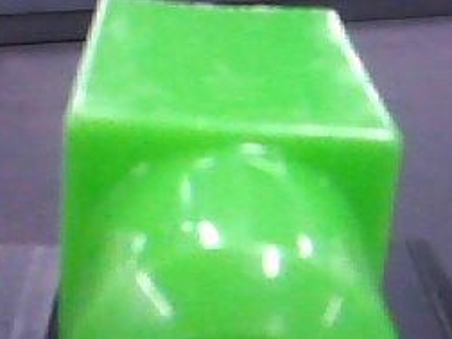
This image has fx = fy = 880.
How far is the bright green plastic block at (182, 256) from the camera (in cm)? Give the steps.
Real size ≈ 3.4 cm
Endpoints: (61, 256), (388, 256)
Size in the image = 388 - 61 = 327 px
Distance = focal length · real size / size in the image = 880 · 3.4 / 327 = 9.1 cm
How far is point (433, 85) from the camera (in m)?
1.00
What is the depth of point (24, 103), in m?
0.91
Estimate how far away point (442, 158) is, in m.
0.82
